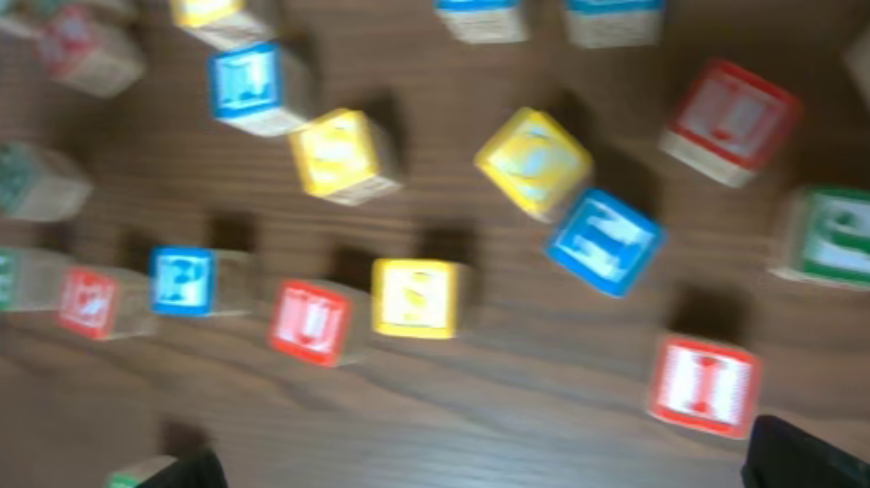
(1) Quick check: if the gripper pushes 30 centimetres straight ahead, do the fingertips stop short of the yellow-topped cube at x=532, y=159?
Solution: no
(2) From the wooden cube at x=106, y=290 to the yellow-topped cube at x=532, y=159: what is the 3D move in camera-relative left/right, up/down and forward/back? In centimetres, please. Use signs: + is left and down and forward.
Solution: (-19.6, -5.1, -5.2)
(3) The yellow-topped cube at x=532, y=159 stays where it is. Does the block at x=724, y=135 need to be moved left or right to reach it?
Solution: left
(4) In the camera image, is the wooden cube at x=106, y=290 up or down from the block at x=724, y=135?
Solution: down
(5) Would a 9 centimetres forward shift leave the gripper's fingertips beyond the block at x=724, y=135?
Solution: no
